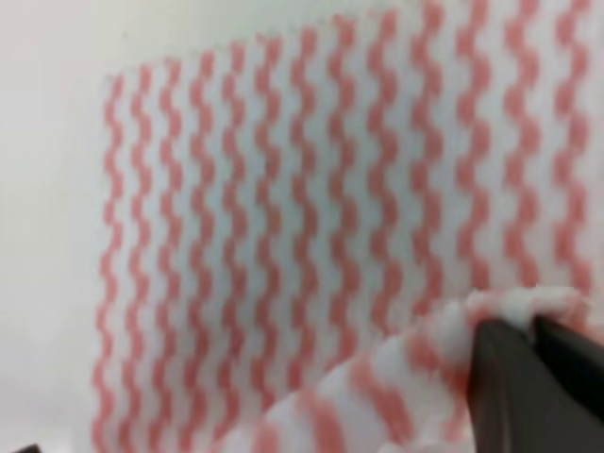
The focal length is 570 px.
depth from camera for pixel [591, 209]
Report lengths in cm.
16.4 centimeters

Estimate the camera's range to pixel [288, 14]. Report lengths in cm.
21.1 centimeters

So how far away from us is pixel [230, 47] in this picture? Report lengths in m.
0.218 meters

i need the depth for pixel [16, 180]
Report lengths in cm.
26.8 centimeters

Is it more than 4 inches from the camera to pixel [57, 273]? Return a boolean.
True

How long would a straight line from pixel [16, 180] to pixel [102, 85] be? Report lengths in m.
0.065 meters

